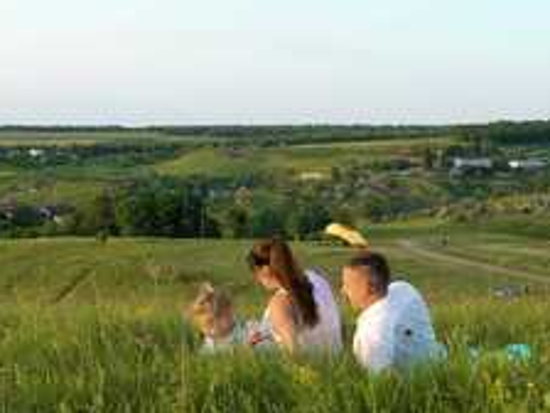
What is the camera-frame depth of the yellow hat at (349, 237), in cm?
396.1
